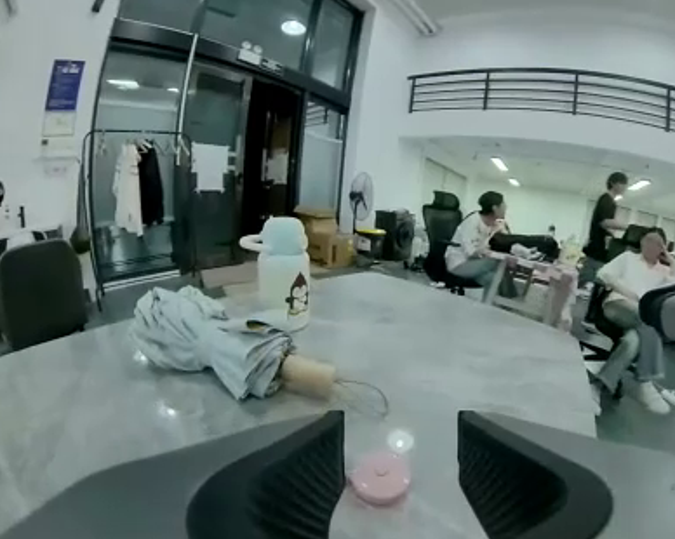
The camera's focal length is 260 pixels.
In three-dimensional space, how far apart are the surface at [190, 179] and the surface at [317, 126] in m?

2.1 m

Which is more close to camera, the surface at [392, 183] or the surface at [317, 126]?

the surface at [317, 126]

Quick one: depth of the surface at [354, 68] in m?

3.9 m

